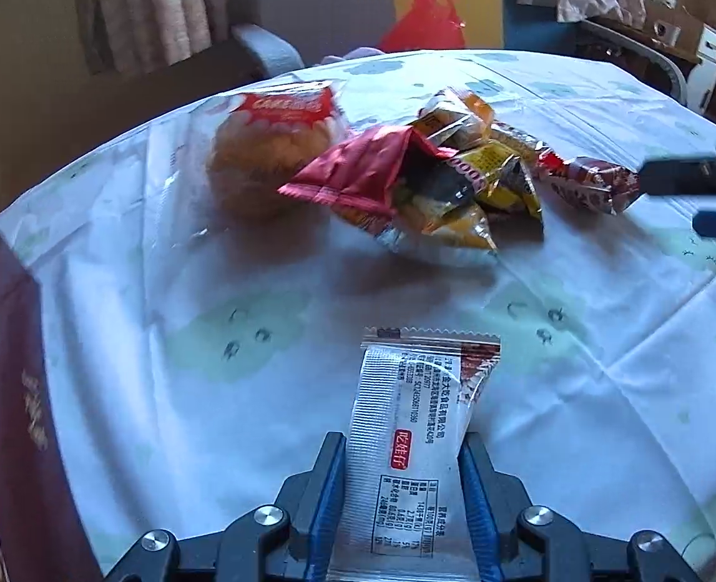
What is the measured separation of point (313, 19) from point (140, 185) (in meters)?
0.856

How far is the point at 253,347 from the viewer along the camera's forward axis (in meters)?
0.160

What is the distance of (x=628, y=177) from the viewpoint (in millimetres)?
191

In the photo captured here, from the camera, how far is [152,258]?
8.03 inches

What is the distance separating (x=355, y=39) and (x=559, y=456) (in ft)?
3.617

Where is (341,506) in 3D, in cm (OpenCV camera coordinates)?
(-0.6, 5.9, 9.4)

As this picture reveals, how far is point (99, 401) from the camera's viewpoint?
0.143 m

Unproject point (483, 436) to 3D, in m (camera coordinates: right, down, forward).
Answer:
(0.044, 0.051, 0.124)

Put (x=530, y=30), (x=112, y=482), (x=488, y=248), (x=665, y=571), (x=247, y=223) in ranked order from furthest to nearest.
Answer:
(x=530, y=30), (x=247, y=223), (x=488, y=248), (x=112, y=482), (x=665, y=571)

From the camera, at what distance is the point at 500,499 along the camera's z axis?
7.3 centimetres

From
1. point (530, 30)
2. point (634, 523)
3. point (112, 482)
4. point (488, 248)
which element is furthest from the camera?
point (530, 30)

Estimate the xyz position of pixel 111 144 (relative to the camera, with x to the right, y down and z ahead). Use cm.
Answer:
(-27.8, -17.1, 34.4)

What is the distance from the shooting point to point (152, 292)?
186mm

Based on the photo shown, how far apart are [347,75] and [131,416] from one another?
1.259ft

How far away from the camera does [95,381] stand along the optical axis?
150 mm

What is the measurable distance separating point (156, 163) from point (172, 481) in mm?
268

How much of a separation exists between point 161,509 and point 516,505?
0.121m

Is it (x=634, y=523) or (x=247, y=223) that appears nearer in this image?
(x=634, y=523)

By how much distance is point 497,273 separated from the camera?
175mm

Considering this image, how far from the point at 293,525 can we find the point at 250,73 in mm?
1358

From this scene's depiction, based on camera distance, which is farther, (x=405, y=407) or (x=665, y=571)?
(x=405, y=407)

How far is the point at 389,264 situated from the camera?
185 mm

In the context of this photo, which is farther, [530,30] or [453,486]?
[530,30]
